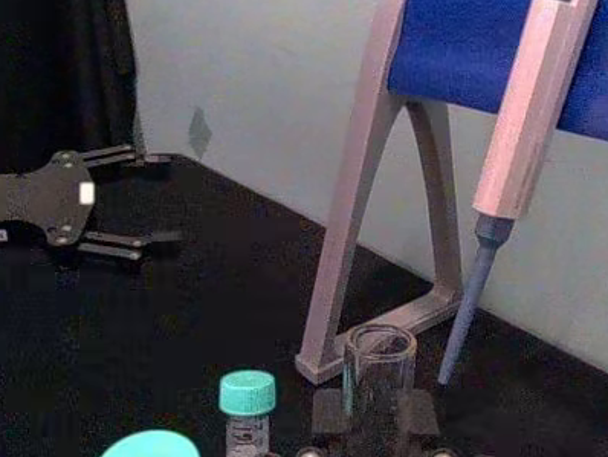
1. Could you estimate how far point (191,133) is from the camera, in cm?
Point (191,133) sits about 89.1 cm away.
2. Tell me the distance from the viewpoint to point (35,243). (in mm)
Estimated at 377 mm.
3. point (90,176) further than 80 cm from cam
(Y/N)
N.
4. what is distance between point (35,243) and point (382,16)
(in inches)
roughly 10.0 in
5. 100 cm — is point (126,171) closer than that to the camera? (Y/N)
Y.
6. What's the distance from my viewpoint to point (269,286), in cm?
55.9 cm, roughly.
